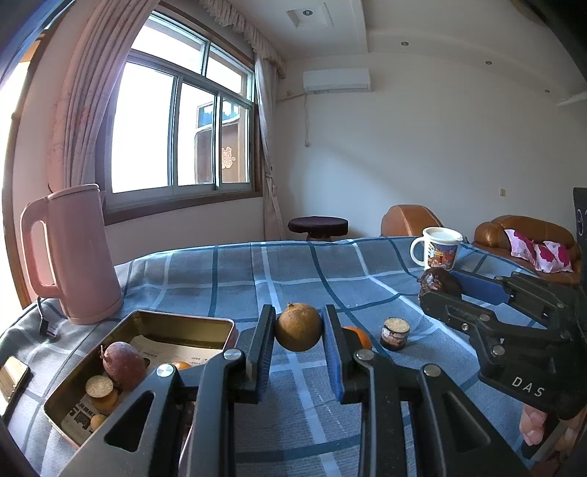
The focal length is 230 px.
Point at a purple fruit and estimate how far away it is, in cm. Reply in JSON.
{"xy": [122, 365], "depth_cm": 14.6}
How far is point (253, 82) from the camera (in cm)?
200.5
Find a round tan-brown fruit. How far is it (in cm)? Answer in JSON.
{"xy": [298, 332], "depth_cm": 10.1}
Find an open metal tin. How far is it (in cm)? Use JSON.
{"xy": [183, 324], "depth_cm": 23.6}
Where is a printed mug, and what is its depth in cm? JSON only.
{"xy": [438, 247], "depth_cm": 41.0}
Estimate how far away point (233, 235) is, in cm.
201.5
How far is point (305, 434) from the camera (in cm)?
13.8
